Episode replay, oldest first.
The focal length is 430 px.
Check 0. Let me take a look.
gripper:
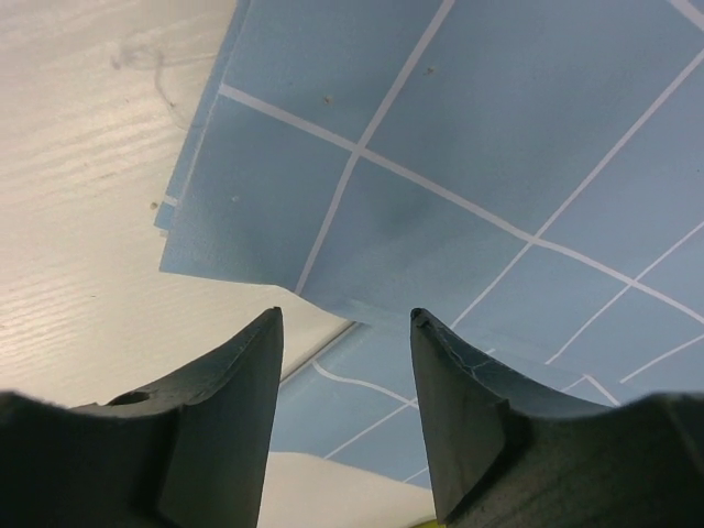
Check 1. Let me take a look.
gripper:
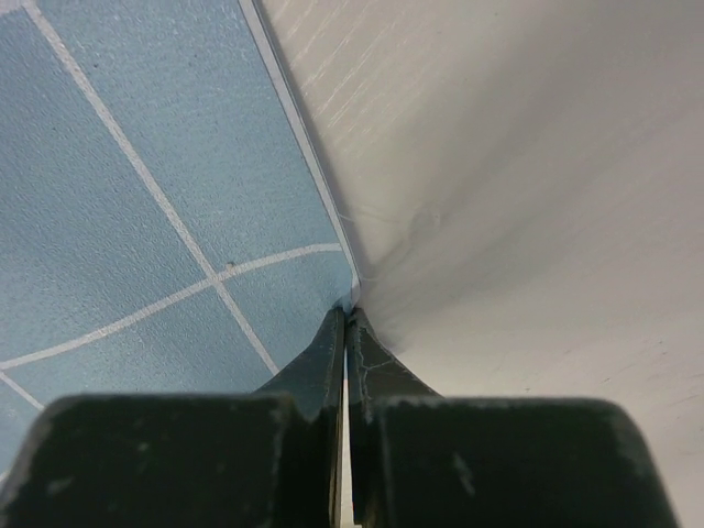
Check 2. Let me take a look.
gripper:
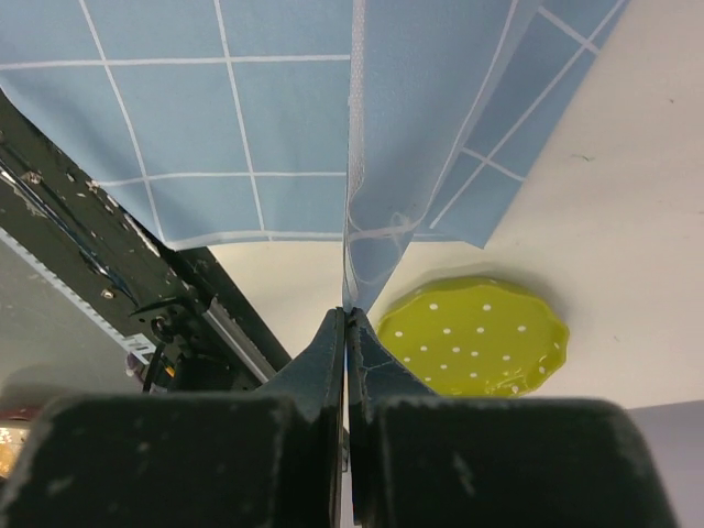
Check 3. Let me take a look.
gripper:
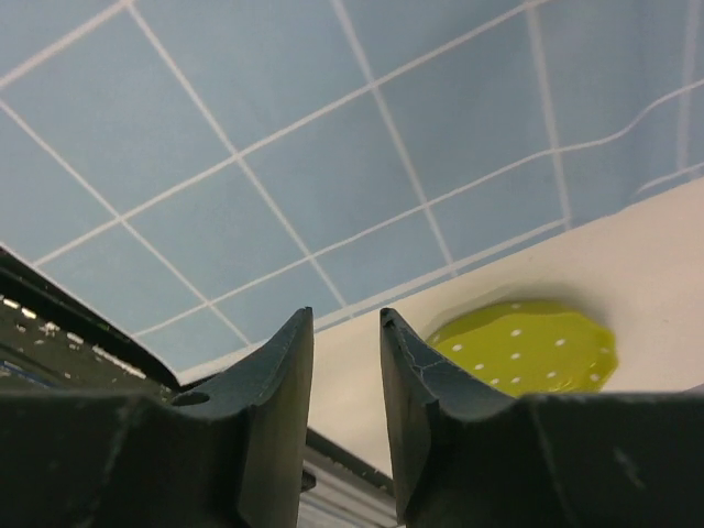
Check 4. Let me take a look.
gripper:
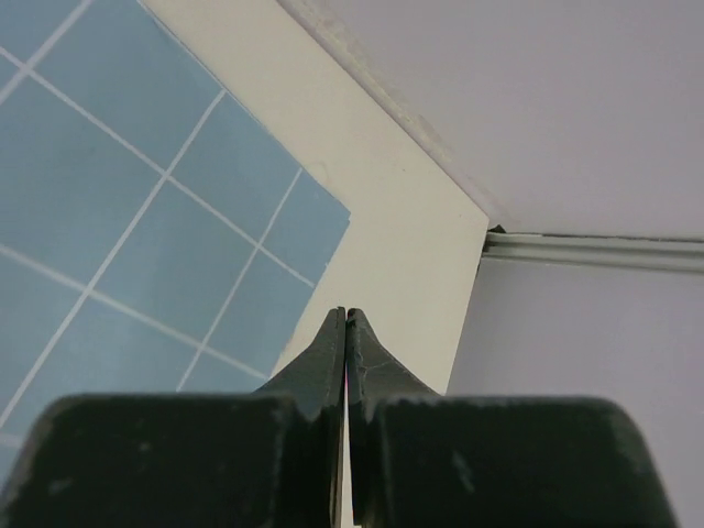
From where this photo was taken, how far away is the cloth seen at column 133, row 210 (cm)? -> 25.4 centimeters
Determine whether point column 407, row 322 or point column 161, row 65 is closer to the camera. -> Point column 161, row 65
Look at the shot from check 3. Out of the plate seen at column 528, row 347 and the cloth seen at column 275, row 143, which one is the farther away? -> The plate
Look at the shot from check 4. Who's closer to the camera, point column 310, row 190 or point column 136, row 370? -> Point column 136, row 370
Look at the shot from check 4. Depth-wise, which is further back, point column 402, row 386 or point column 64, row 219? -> Point column 64, row 219
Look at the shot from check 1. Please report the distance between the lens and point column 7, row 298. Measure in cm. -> 14.2 centimeters
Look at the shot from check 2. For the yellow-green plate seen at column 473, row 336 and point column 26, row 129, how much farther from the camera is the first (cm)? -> 11.3 centimeters
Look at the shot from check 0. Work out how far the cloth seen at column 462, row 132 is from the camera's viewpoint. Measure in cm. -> 14.3 centimeters
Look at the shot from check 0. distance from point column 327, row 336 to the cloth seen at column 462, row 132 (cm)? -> 10.5 centimeters
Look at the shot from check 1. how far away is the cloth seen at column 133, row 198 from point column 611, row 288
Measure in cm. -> 14.6 centimeters
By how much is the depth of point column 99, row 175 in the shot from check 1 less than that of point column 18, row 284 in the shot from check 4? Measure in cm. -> 10.1 centimeters
